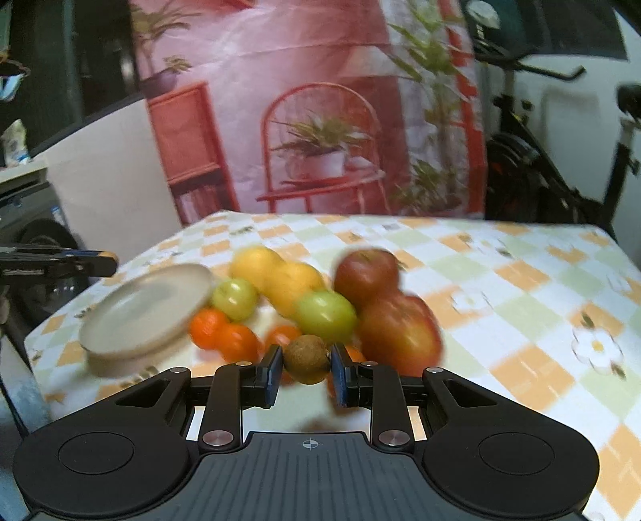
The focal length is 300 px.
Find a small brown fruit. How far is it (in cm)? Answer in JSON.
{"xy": [305, 357], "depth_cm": 13.5}
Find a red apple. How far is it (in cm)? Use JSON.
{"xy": [399, 333], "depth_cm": 17.4}
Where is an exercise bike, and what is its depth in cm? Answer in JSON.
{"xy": [526, 187], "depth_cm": 94.0}
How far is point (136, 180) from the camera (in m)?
1.098
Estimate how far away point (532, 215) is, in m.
0.968
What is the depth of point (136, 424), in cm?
5.6
